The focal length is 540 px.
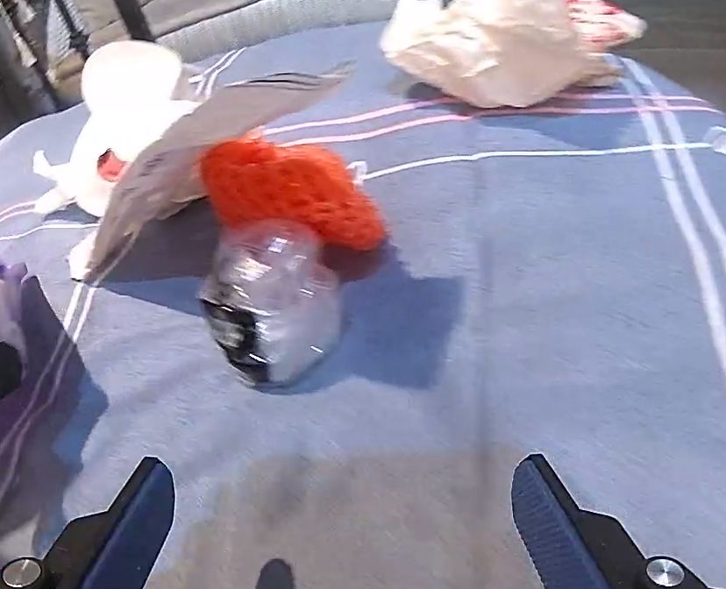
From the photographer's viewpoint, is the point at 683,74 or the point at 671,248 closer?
the point at 671,248

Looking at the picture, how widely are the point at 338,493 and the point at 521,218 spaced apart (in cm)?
13.6

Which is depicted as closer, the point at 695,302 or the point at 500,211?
the point at 695,302

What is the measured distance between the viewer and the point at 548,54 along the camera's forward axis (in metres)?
0.23

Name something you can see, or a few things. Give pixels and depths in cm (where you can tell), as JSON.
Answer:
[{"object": "crushed clear plastic bottle", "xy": [274, 304]}, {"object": "crumpled white bag", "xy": [502, 41], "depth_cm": 23.4}, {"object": "white sofa", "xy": [286, 4], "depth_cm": 119.2}]

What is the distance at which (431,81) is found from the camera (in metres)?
0.27

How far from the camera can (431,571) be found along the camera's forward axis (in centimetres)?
13.0

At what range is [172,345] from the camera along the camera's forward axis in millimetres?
219

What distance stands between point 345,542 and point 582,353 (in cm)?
9.7

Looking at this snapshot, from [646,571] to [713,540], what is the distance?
7.2 centimetres

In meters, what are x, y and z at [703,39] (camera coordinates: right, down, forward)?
(1.062, -0.812, 1.304)

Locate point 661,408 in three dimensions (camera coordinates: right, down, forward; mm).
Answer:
(93, 34, 147)

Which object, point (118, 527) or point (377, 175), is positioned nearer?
point (118, 527)

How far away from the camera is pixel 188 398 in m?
0.20

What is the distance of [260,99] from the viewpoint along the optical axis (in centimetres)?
17.0

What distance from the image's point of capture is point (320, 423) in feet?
0.57

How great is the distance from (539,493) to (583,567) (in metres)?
0.02

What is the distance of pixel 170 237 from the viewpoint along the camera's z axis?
0.28 metres
